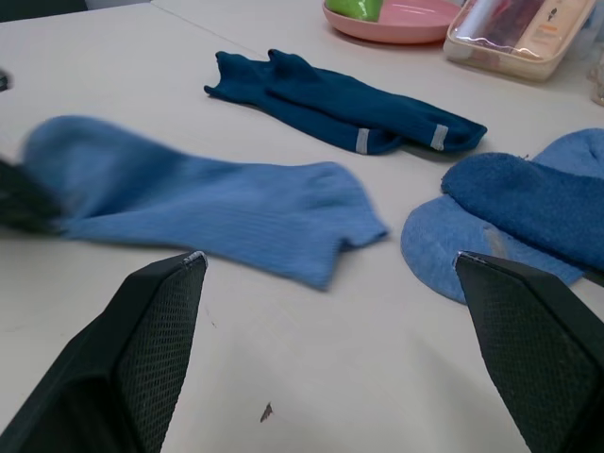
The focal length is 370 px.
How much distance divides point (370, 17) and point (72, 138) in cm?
43.6

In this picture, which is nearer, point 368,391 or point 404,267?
point 368,391

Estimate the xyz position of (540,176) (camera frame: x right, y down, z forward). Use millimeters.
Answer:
(145, -31, 224)

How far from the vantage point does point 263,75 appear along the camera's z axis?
14.15 inches

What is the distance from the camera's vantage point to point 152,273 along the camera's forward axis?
7.8 cm

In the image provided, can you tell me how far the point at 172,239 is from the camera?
0.628ft

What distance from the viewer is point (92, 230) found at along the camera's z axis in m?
0.195

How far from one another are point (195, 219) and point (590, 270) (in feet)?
0.680

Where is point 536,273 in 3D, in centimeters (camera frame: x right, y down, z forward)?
(4.9, 1.0, 7.7)

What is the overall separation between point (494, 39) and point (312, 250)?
0.358 m

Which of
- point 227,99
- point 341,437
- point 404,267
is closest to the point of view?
point 341,437

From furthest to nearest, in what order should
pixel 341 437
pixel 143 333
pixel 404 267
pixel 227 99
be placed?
pixel 227 99, pixel 404 267, pixel 341 437, pixel 143 333

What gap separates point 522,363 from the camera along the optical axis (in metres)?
0.073

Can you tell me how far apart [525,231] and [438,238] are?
0.163 feet

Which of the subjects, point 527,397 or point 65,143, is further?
point 65,143

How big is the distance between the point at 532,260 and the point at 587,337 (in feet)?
0.475

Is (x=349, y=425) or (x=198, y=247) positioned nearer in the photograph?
(x=349, y=425)

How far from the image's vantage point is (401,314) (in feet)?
0.534

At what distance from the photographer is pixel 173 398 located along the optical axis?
0.255 ft

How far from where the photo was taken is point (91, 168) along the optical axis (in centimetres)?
20.2

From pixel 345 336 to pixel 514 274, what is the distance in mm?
88

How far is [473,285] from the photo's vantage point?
0.311 ft

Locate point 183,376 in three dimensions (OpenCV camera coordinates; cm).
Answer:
(-2.8, 3.5, 8.5)
